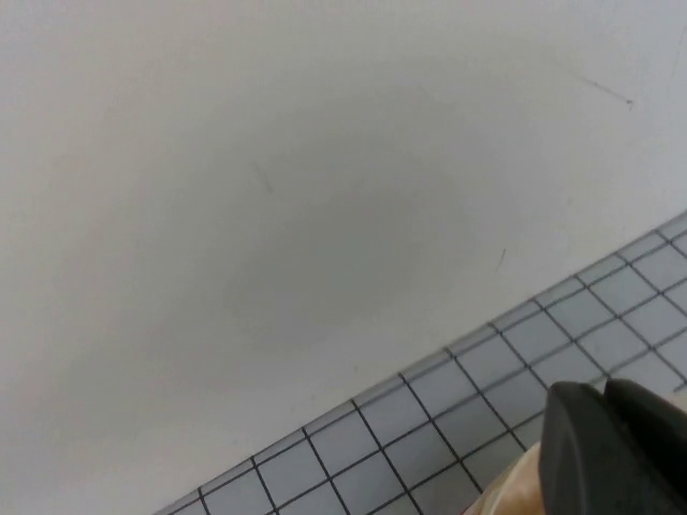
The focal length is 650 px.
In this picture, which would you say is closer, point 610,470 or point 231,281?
point 610,470

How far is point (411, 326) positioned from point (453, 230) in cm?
10.5

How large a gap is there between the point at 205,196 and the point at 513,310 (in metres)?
0.382

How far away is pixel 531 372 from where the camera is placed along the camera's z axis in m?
0.612

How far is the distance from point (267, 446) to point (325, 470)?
0.057 meters

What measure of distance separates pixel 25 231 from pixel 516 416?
429 mm

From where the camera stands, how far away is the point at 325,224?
45.0 centimetres

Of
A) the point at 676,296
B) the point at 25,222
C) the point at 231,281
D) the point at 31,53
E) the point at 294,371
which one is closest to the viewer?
the point at 31,53

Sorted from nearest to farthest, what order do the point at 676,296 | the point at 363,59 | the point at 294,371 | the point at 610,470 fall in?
the point at 610,470 < the point at 363,59 < the point at 294,371 < the point at 676,296

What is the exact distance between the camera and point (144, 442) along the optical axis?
0.497 meters

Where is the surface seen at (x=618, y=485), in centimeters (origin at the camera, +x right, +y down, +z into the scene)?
(3.3, 2.6, 7.8)

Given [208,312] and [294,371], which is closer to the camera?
[208,312]

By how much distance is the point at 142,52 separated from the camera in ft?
1.042

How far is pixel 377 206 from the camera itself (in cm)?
46.4

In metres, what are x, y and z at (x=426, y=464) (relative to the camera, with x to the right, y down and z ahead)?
(0.075, 0.169, 0.557)

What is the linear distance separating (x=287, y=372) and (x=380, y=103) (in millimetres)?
236

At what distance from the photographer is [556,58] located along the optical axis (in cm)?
46.5

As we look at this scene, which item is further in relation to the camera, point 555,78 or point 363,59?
point 555,78

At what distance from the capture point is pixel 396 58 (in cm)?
39.5

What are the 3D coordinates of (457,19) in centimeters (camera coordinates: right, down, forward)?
(7.3, -15.2, 40.1)

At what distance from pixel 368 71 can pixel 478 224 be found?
19.4 cm

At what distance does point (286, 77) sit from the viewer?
1.196 feet

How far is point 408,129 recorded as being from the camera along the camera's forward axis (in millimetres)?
435
